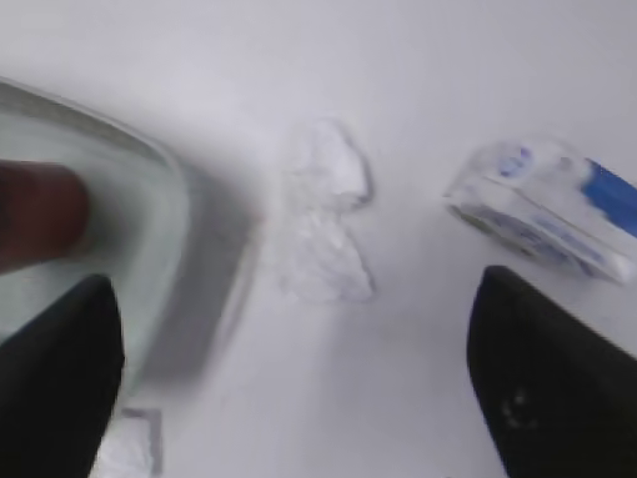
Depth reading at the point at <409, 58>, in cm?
32.5 centimetres

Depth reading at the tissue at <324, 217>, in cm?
32.6 centimetres

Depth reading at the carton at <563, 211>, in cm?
23.9 centimetres

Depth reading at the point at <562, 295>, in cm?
33.6 centimetres

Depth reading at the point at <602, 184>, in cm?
23.7 centimetres

